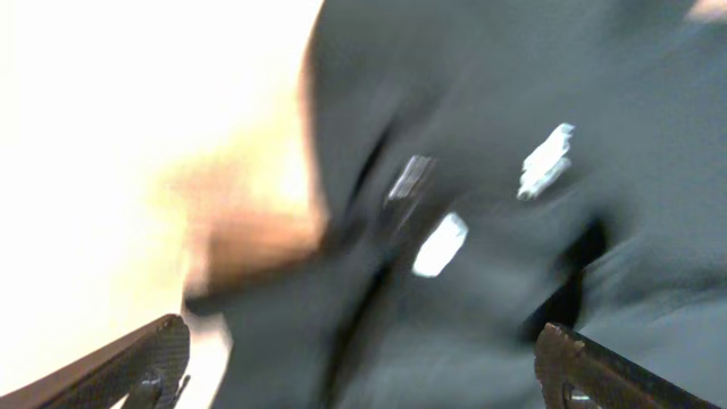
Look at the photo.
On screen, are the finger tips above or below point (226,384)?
The finger tips appear above point (226,384) in the image.
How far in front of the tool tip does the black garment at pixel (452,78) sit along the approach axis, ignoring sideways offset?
Something like 11.8 cm.
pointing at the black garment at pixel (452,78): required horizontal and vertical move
4.3 cm right and 4.9 cm up.
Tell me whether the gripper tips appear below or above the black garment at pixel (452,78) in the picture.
The gripper tips appear below the black garment at pixel (452,78) in the picture.
